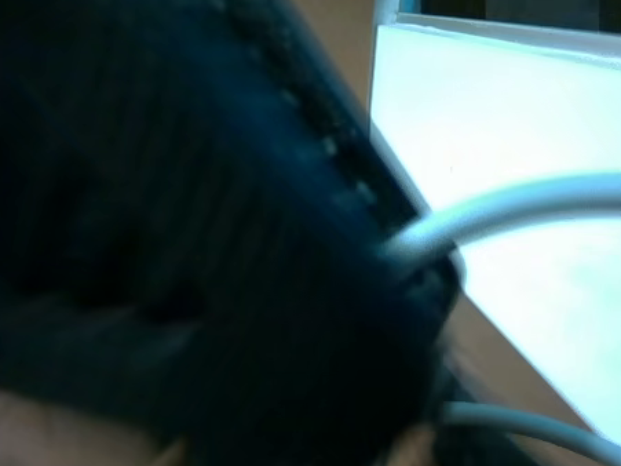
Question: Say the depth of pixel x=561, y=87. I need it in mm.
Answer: 463 mm

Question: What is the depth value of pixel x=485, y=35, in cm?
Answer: 59.6 cm

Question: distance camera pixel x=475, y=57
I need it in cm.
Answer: 60.6 cm

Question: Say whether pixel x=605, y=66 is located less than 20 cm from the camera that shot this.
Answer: nope

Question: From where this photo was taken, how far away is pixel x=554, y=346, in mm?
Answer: 501 mm

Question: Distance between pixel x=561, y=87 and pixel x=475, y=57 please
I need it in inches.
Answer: 6.8 in

